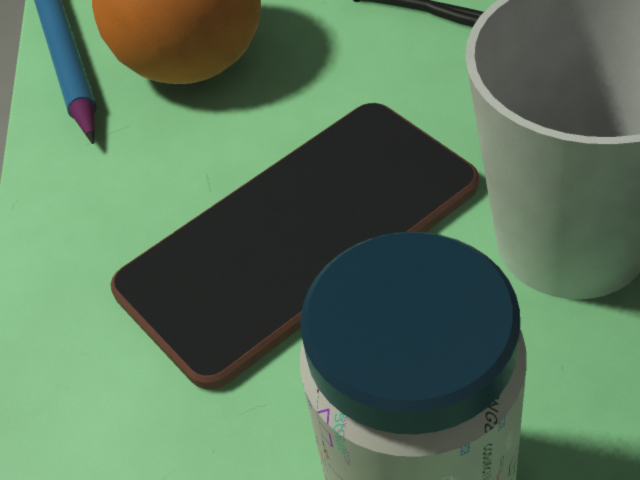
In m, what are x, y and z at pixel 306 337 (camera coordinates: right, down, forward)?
(-0.003, 0.025, 0.252)

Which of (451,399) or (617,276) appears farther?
(617,276)

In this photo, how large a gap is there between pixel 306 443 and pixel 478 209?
12.7cm

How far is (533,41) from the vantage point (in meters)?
0.364

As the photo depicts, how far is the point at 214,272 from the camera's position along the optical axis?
39.8 cm

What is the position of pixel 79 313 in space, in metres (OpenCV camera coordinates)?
(-0.098, 0.030, 0.402)

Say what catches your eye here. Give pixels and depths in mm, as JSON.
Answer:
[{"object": "phone", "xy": [285, 238], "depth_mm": 405}]

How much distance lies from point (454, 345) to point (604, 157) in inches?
3.76

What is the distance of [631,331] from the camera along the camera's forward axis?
14.51 inches

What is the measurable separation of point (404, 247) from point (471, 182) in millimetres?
156

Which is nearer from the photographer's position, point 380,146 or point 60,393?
point 60,393

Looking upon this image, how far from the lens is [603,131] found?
39.1 cm

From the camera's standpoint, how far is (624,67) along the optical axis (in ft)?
1.209

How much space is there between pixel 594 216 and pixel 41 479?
216 millimetres

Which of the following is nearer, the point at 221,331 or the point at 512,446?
the point at 512,446

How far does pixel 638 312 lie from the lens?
1.226 feet

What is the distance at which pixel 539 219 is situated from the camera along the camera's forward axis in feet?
1.125

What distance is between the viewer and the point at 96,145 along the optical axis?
46.5 centimetres
